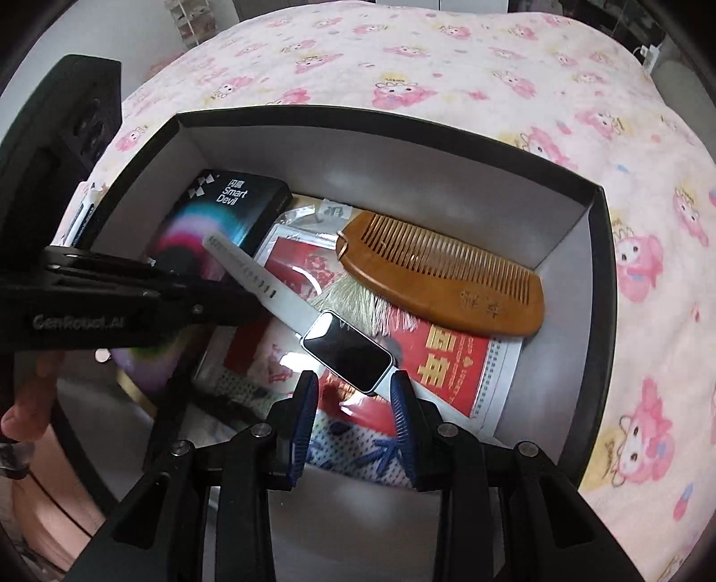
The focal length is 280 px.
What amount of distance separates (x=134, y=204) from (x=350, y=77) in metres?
0.32

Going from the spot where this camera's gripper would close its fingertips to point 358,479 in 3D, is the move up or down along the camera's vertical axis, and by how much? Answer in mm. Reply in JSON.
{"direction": "down", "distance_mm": 52}

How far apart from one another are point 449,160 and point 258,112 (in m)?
0.12

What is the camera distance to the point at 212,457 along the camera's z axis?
0.07 meters

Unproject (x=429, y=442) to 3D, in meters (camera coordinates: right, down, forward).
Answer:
(0.023, 0.041, 0.075)

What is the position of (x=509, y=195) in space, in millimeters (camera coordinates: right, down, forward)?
(83, -58, 120)

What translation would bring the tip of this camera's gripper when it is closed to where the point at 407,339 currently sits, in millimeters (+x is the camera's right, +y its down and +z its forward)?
(26, -20, 9)

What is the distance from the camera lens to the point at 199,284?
0.377 ft

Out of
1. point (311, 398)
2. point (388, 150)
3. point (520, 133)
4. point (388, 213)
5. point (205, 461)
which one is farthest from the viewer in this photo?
point (520, 133)

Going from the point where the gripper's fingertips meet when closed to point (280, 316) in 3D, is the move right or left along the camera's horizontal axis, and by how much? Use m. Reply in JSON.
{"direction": "left", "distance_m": 0.040}

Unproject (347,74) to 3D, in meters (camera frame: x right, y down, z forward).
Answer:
(-0.008, -0.334, 0.294)

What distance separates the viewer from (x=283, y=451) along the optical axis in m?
0.07

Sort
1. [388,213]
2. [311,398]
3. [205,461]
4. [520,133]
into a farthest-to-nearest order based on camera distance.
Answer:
1. [520,133]
2. [388,213]
3. [311,398]
4. [205,461]

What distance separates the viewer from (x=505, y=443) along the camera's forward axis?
0.11m

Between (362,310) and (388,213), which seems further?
(388,213)

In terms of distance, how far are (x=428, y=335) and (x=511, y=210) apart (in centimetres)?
8.4

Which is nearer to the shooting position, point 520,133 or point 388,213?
point 388,213

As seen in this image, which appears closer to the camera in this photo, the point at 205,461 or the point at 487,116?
the point at 205,461

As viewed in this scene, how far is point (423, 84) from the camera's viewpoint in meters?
0.27

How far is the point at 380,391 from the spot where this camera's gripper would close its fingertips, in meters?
0.01

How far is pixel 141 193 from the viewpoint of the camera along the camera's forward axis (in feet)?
0.54

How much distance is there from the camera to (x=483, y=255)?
145 millimetres

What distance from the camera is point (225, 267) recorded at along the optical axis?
16.5 centimetres

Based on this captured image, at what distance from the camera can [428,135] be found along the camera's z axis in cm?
11.0

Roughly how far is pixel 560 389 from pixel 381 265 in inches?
4.16

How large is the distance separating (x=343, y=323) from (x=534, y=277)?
0.374 feet

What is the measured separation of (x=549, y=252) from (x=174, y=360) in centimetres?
25.1
